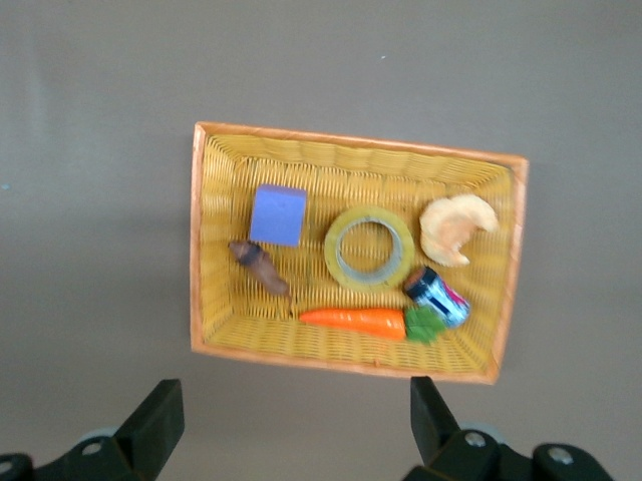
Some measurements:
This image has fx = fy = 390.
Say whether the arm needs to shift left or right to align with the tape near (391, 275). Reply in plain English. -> Measured against the claw, the tape lies right.
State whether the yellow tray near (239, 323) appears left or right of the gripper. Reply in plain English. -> Relative to the end effector, the yellow tray falls on the left.
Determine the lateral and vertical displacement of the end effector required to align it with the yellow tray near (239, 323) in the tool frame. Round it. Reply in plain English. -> To line the gripper up with the yellow tray near (239, 323) in its own frame, it should move 10 cm to the left and 9 cm down.
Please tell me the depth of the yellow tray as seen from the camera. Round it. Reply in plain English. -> The camera depth at the yellow tray is 52 cm.
